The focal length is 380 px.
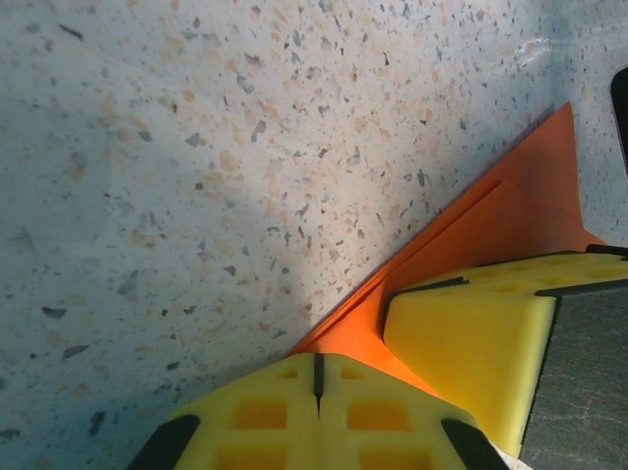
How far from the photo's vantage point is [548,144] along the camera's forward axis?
15.5 centimetres

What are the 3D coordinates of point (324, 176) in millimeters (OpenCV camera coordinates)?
(2, -14, 91)

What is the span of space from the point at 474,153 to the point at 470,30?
0.125ft

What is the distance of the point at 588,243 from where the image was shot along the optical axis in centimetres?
19.8

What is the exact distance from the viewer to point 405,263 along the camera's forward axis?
112mm

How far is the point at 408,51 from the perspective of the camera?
103 mm

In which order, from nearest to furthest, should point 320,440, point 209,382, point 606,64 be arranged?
point 320,440, point 209,382, point 606,64

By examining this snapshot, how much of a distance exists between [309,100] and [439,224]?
5.9 cm

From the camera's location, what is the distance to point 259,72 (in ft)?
0.256

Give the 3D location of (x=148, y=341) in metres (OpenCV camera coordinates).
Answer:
(-0.031, 0.020, 0.071)

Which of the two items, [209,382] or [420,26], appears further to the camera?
[420,26]

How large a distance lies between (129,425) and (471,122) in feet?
0.410

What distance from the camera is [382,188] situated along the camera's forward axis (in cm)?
10.4

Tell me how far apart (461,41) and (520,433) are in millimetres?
107

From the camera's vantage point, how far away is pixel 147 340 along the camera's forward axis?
7.1 centimetres

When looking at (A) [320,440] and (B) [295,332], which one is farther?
(B) [295,332]

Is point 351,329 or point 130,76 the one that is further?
point 351,329

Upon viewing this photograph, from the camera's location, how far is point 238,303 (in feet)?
0.267

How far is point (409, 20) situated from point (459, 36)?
0.023 metres

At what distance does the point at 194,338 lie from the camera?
76 mm

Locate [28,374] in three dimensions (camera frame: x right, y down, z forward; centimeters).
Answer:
(-4.6, 2.2, 6.0)

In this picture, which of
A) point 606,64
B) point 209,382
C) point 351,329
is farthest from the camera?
point 606,64

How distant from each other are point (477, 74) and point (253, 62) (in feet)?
0.271
